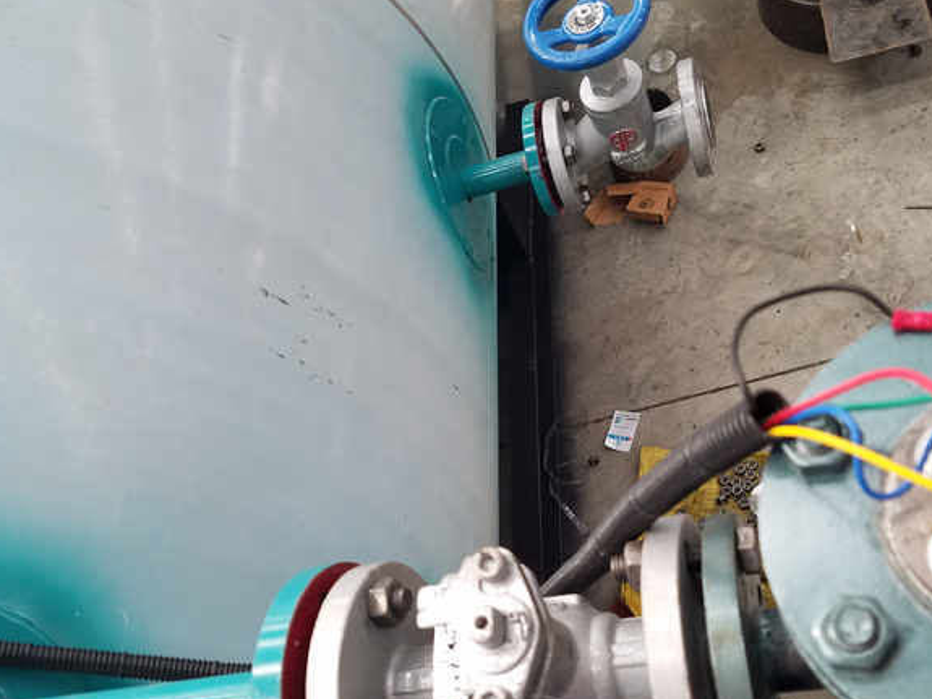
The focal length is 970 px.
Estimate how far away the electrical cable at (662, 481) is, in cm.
33.9
